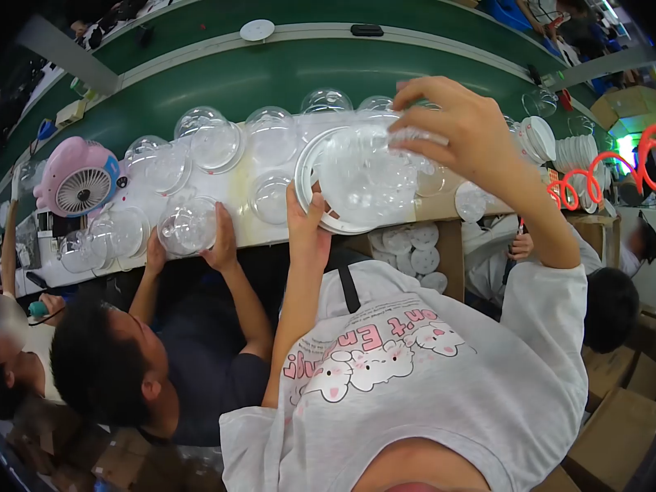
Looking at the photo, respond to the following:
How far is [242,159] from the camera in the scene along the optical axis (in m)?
0.604

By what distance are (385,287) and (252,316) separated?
352mm

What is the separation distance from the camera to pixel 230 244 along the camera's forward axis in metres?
0.578

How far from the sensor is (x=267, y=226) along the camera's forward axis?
0.618m

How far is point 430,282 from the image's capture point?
94.1 cm

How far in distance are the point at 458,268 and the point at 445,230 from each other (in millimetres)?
161

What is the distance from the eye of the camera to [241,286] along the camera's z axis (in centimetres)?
61.5

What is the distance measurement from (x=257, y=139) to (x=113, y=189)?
1.444ft

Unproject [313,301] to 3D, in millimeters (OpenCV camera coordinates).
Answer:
(-22, 84, 374)

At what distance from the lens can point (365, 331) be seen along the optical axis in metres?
0.330

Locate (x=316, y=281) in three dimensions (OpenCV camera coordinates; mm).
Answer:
(-17, 50, 360)

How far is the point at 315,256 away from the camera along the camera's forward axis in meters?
0.343

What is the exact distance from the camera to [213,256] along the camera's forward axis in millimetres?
552

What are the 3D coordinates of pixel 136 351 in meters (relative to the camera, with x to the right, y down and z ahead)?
(-0.310, 0.163, 0.293)

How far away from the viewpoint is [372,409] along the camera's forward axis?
21.9 centimetres

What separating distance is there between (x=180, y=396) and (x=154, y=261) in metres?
0.329

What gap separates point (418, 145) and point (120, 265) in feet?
2.640
